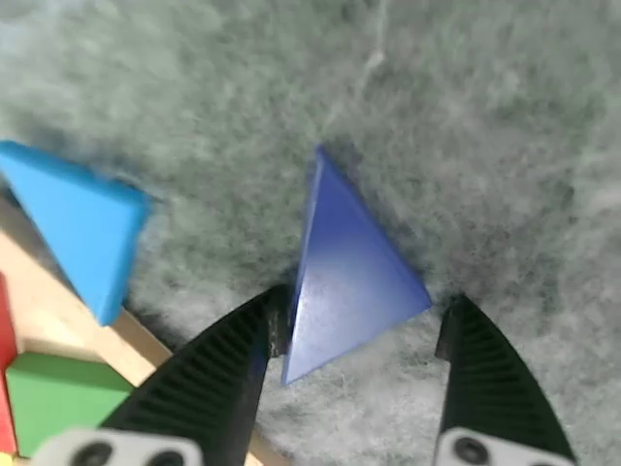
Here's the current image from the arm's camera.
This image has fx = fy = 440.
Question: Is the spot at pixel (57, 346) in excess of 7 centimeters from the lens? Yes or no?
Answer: yes

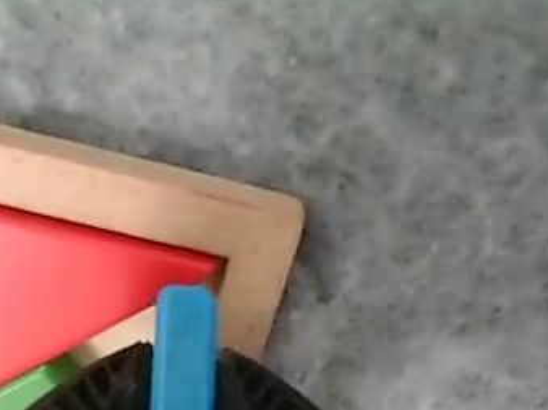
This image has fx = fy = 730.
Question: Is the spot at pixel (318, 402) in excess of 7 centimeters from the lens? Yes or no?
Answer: yes

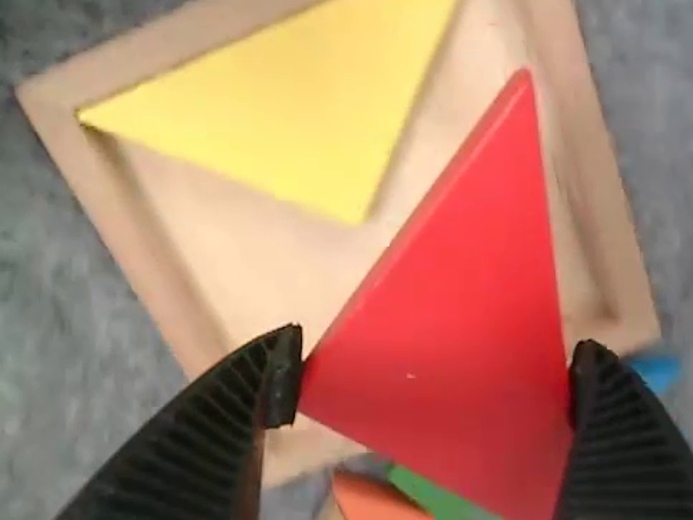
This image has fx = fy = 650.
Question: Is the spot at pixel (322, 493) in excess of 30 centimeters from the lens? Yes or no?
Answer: no

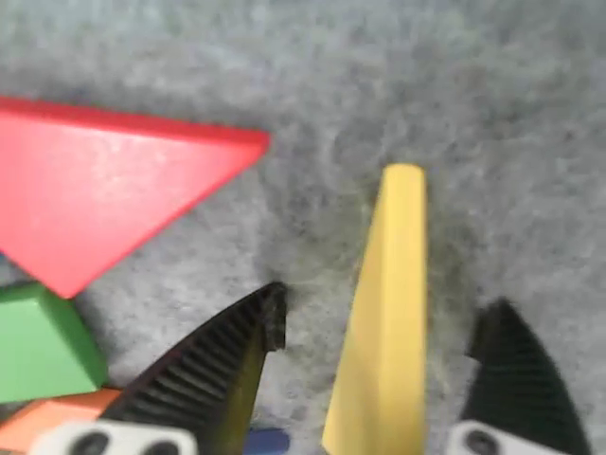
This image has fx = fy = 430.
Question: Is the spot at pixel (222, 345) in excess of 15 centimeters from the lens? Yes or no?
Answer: no

